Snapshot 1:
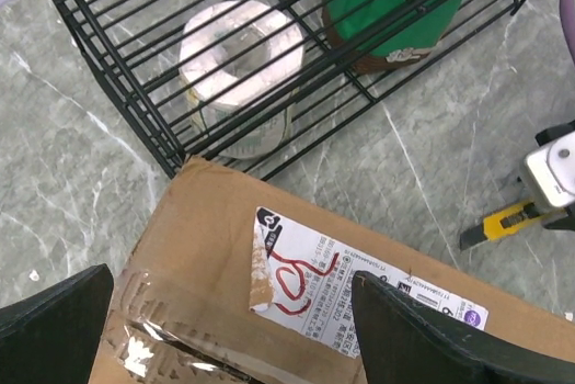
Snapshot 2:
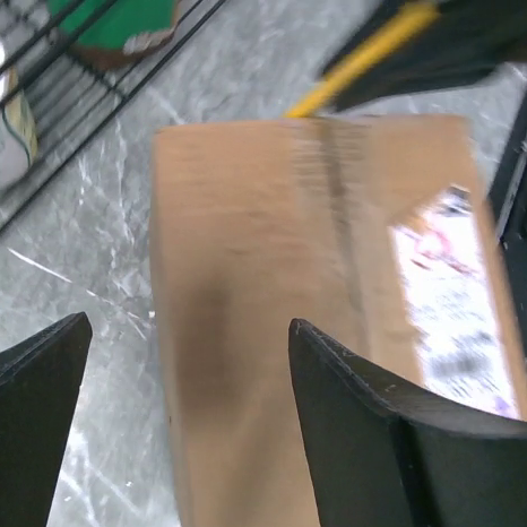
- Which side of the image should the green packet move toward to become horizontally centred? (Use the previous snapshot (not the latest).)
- Left
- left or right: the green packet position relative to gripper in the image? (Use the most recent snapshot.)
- Left
